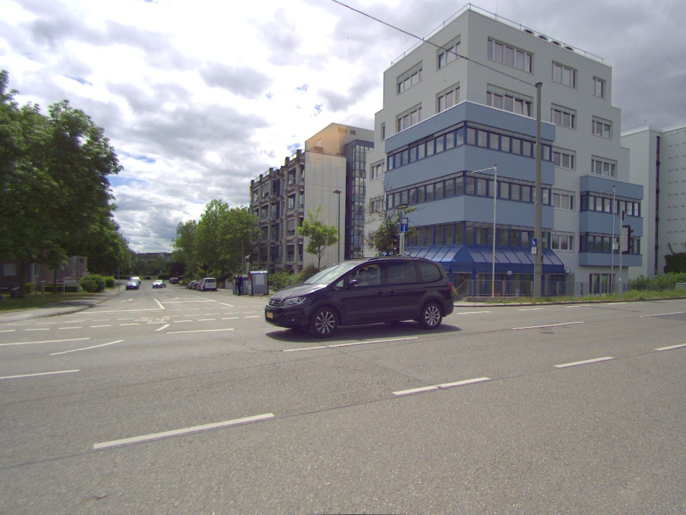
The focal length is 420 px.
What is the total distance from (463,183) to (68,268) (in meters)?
64.6

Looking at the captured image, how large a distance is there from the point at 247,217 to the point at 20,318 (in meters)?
57.5

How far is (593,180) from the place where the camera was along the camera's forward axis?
38668 mm

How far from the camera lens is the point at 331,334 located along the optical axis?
923cm

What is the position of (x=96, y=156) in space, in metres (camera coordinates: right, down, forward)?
(-13.66, -5.39, 24.08)

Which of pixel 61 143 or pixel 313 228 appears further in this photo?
pixel 313 228

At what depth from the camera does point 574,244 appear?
127 ft

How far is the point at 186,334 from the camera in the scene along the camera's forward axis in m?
9.13

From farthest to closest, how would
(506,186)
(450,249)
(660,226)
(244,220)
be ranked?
(244,220) → (660,226) → (506,186) → (450,249)

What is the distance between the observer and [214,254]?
80098 millimetres

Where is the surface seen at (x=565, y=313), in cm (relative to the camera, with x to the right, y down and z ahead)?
(691, 168, 1282)

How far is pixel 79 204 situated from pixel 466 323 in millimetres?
21313

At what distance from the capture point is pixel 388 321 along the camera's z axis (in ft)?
36.3

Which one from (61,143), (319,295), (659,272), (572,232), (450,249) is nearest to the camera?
(319,295)

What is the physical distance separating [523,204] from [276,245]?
44.4 metres

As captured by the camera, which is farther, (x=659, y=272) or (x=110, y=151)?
(x=659, y=272)

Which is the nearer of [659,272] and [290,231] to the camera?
[659,272]

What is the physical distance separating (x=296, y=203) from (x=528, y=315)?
4897 centimetres

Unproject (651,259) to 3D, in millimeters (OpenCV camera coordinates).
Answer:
(40205, 272, 53348)

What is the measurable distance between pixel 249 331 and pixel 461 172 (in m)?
26.1

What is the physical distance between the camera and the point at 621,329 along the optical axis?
9.77 m

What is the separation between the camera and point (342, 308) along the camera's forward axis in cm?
935

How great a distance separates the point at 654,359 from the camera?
663cm
